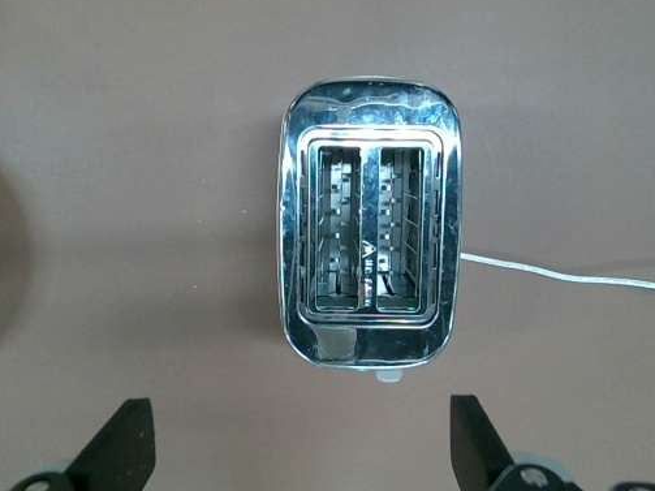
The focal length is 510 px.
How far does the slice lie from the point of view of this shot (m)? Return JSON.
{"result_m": null}
